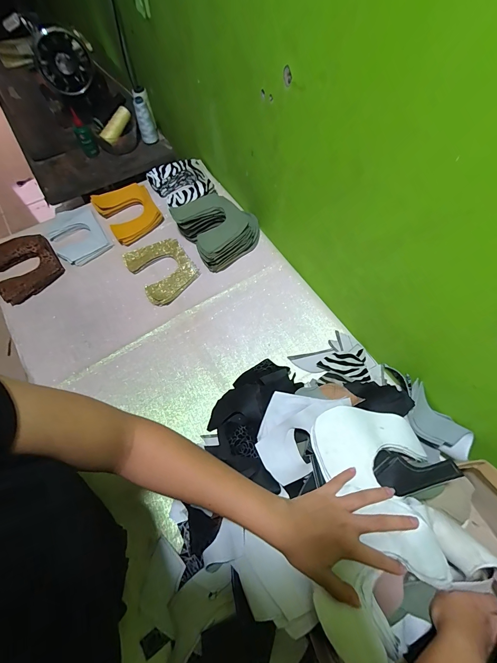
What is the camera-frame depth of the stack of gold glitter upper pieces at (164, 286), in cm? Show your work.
Opposite edges: (131, 250), (168, 304)
Physical size parallel to the image plane: about 15.0 cm
Apparent size = sqrt((168 - 131)^2 + (304 - 250)^2) = 65 px
Focal length: about 300 px
Depth = focal length * physical size / apparent size = 300 * 15.0 / 65 = 69.2 cm
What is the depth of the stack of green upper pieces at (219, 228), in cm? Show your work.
Opposite edges: (199, 198), (241, 258)
Physical size parallel to the image plane: about 17.3 cm
Apparent size = sqrt((241 - 199)^2 + (258 - 198)^2) = 73 px
Depth = focal length * physical size / apparent size = 300 * 17.3 / 73 = 71.1 cm
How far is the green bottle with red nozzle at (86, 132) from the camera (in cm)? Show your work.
Opposite edges: (70, 107), (94, 157)
Physical size parallel to the image plane: about 15.6 cm
Apparent size = sqrt((94 - 70)^2 + (157 - 107)^2) = 55 px
Depth = focal length * physical size / apparent size = 300 * 15.6 / 55 = 85.1 cm
